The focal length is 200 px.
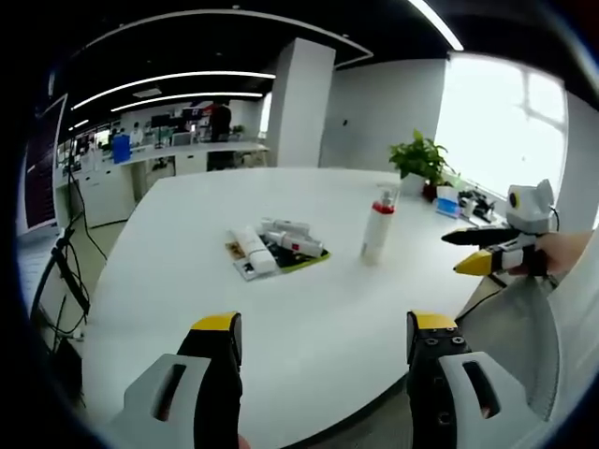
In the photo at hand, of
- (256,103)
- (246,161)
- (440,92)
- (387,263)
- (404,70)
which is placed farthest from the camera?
(256,103)

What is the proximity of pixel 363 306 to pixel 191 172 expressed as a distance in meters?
2.332

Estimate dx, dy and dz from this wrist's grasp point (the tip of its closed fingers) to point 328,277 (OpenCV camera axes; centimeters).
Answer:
(2.2, 3.7, 23.5)

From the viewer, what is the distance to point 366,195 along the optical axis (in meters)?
0.865

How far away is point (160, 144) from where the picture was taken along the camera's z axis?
3.394m

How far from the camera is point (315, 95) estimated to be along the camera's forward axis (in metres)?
2.423

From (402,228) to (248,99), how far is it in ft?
19.859

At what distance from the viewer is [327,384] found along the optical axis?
0.589ft

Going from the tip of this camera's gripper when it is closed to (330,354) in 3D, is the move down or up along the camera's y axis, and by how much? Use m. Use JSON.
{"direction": "down", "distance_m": 0.110}

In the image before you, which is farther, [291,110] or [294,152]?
[294,152]

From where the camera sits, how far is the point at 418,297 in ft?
1.075

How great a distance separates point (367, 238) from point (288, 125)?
2.638 metres

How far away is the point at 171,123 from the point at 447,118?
5.636 m

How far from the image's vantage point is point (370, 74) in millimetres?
2407

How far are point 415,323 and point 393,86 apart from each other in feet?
10.399

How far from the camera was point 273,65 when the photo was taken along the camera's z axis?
3.135 metres

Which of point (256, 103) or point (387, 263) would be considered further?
point (256, 103)

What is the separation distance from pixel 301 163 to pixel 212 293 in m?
2.910

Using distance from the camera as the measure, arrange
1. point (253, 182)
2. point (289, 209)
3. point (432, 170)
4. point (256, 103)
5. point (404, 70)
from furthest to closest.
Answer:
point (256, 103) > point (404, 70) > point (432, 170) > point (253, 182) > point (289, 209)

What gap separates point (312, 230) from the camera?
50.9cm

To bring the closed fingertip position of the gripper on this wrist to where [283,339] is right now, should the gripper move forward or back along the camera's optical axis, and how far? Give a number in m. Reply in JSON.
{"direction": "forward", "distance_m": 0.107}

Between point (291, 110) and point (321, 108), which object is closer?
point (291, 110)

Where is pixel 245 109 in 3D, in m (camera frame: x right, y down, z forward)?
(-2.162, -3.561, 4.793)

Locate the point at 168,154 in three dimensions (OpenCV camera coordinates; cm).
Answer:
(-171.8, -86.5, 166.6)

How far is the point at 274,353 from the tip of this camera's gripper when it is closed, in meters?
0.145

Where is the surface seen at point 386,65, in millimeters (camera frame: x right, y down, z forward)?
(1038, -2534, 2135)

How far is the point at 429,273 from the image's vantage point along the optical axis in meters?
0.401
